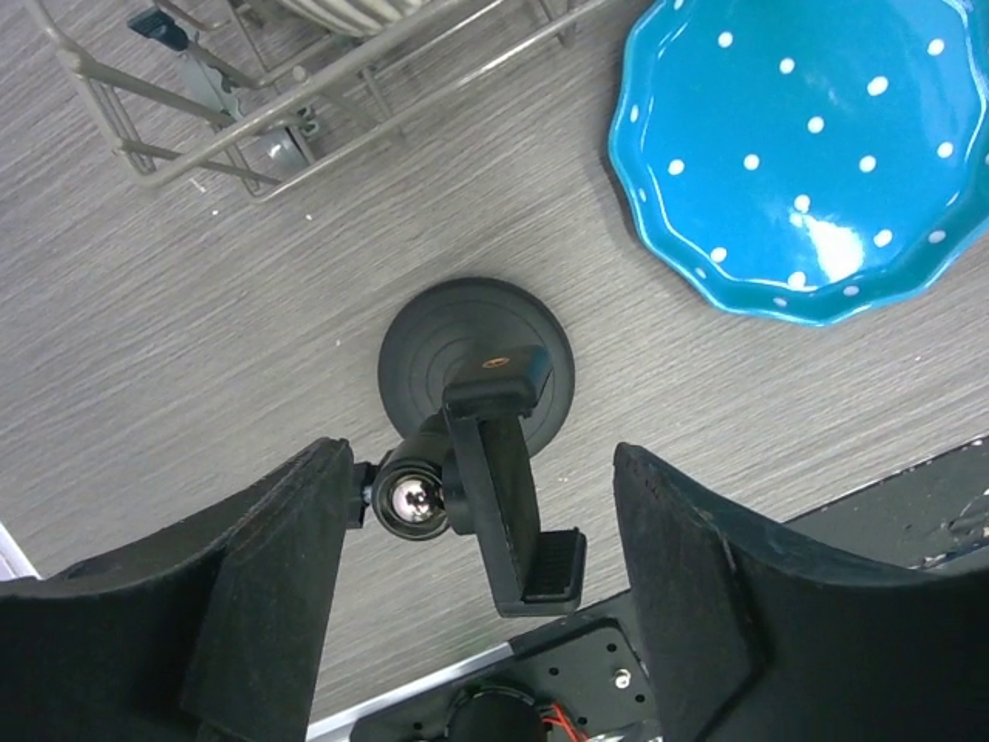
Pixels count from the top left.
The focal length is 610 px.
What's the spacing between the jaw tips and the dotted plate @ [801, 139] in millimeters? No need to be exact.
258 mm
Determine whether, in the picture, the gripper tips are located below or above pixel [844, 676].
above
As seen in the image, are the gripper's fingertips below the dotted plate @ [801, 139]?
yes
